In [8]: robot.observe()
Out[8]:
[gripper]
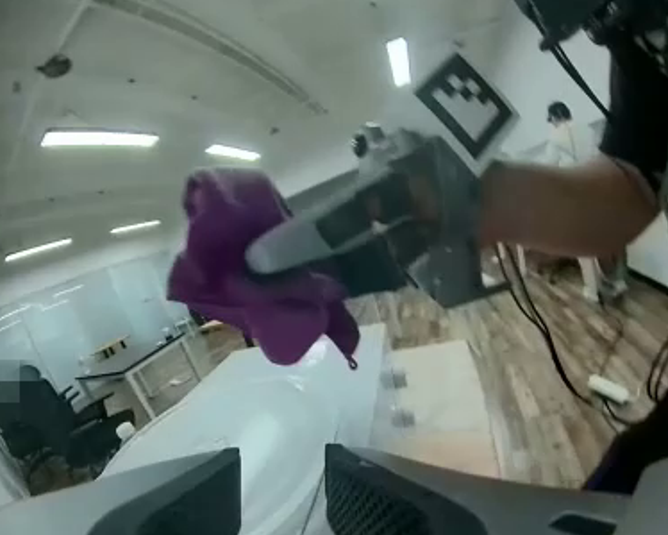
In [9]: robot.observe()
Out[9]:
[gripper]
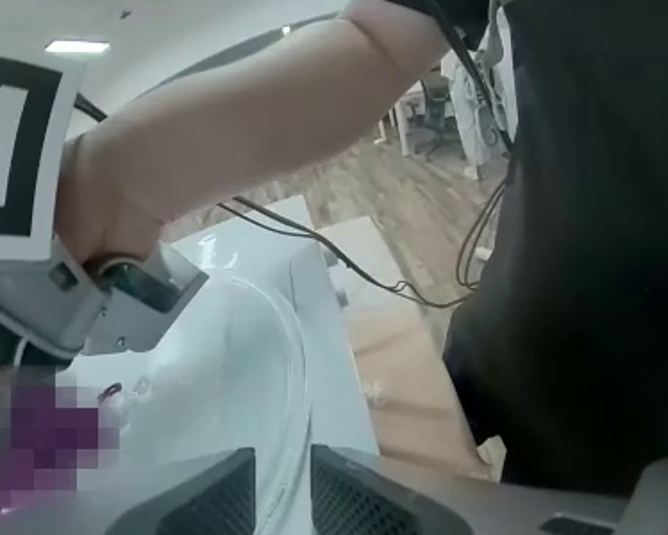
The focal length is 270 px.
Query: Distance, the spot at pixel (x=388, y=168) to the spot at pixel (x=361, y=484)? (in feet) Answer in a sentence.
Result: As the crow flies, the spot at pixel (x=388, y=168) to the spot at pixel (x=361, y=484) is 11.2 feet.
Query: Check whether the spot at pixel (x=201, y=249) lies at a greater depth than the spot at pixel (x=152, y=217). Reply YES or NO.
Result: YES
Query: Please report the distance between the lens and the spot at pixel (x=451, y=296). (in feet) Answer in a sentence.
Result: The camera sees the spot at pixel (x=451, y=296) at a depth of 5.1 feet.
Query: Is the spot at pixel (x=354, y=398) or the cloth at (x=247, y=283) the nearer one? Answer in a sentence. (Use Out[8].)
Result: Out of the spot at pixel (x=354, y=398) and the cloth at (x=247, y=283), closest to the camera is the cloth at (x=247, y=283).
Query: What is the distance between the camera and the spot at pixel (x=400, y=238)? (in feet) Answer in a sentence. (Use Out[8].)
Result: The distance between the lens and the spot at pixel (x=400, y=238) is 0.6 feet.
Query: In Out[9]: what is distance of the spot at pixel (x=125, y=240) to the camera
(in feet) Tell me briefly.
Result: The depth of the spot at pixel (x=125, y=240) is 0.3 feet.
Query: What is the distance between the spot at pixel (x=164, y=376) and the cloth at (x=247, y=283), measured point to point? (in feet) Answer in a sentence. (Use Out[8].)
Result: From the spot at pixel (x=164, y=376) to the cloth at (x=247, y=283) it is 14.2 feet.
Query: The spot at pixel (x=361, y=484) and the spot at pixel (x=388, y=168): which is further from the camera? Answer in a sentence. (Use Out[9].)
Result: Seen from the camera, of the spot at pixel (x=361, y=484) and the spot at pixel (x=388, y=168) the further one is the spot at pixel (x=388, y=168).
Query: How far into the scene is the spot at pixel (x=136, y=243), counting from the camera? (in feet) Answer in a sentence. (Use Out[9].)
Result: The spot at pixel (x=136, y=243) is at a depth of 0.3 feet.
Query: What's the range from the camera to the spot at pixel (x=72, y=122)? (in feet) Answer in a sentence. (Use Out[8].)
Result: The distance from the camera to the spot at pixel (x=72, y=122) is 7.1 feet.
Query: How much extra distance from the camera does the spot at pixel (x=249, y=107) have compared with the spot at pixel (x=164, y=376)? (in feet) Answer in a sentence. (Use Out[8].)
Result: Along the depth axis, the spot at pixel (x=249, y=107) lies beyond the spot at pixel (x=164, y=376) by 2.4 feet.
